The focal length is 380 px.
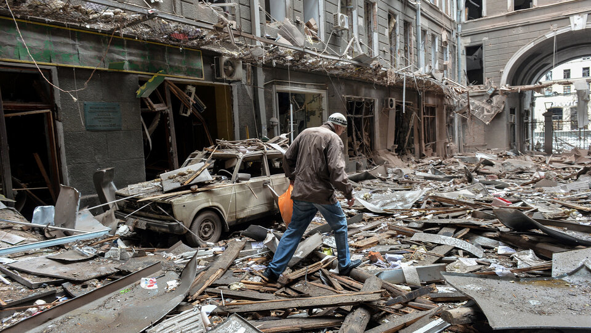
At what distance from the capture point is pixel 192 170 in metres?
6.62

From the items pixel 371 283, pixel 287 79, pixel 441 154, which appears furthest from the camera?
pixel 441 154

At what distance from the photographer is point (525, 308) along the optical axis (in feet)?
10.4

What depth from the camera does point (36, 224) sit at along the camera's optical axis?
5402 millimetres

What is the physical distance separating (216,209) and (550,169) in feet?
49.2

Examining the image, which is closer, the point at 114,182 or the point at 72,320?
the point at 72,320

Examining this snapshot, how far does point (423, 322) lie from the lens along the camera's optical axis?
330 cm

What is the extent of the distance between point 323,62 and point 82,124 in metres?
7.70

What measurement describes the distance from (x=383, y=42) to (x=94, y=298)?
17.4 meters

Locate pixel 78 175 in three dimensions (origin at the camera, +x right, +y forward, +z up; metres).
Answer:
(-4.58, 7.94, -0.19)

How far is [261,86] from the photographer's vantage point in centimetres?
1182

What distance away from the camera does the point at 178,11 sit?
9664mm

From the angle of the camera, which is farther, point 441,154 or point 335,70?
point 441,154

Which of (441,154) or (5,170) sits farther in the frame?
(441,154)

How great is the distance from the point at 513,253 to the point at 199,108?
8.32m

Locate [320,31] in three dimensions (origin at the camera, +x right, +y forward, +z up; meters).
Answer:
(0.94, 14.24, 5.12)

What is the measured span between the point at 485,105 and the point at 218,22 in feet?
76.0

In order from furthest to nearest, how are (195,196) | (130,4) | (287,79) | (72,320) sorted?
1. (287,79)
2. (130,4)
3. (195,196)
4. (72,320)

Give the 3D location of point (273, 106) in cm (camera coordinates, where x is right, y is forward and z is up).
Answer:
(-71, 1229, 196)

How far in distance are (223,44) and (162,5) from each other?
1.71 meters

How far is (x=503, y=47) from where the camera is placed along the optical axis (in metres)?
27.1

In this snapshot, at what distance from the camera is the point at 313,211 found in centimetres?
457

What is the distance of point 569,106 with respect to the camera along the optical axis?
45844 millimetres
